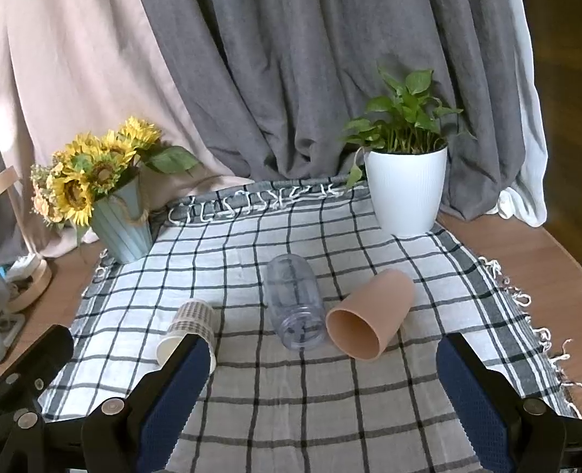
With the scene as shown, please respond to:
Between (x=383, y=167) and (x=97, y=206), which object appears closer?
(x=383, y=167)

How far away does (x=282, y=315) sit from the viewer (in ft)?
1.410

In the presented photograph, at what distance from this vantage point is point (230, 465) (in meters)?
0.273

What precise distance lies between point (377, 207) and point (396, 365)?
0.975ft

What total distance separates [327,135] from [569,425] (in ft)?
2.005

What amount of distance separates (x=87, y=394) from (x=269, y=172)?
21.49 inches

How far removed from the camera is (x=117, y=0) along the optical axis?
0.498 meters

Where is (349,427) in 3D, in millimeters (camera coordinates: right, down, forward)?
(55, 191, 291)

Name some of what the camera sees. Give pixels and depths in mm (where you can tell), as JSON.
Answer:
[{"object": "clear plastic cup", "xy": [293, 303]}, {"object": "white plant pot", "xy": [407, 189], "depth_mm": 493}, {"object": "sunflower pot", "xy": [123, 222], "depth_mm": 593}, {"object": "tan cup", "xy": [372, 312], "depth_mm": 336}]

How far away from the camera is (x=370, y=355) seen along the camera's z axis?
1.152 feet

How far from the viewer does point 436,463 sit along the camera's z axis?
0.234 m

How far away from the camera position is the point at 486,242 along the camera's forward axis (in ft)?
1.637

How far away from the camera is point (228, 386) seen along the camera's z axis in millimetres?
361

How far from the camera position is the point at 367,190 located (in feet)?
2.245

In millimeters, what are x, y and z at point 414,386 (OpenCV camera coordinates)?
(130, 161, 314)

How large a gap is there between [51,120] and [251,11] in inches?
19.28

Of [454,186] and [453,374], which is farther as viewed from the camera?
[454,186]
